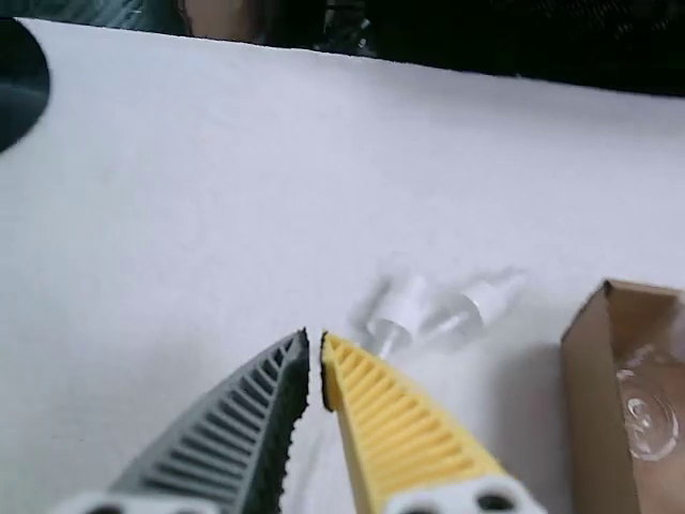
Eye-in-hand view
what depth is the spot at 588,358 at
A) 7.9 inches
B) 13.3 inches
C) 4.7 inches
A)

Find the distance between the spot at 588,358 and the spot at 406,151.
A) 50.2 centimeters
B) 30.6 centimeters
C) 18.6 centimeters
C)

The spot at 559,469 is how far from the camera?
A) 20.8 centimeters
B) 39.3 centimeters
A)

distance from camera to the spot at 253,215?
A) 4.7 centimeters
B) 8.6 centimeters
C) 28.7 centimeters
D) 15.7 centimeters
C)

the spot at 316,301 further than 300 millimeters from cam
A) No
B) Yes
A)

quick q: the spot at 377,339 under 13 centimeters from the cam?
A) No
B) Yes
A)

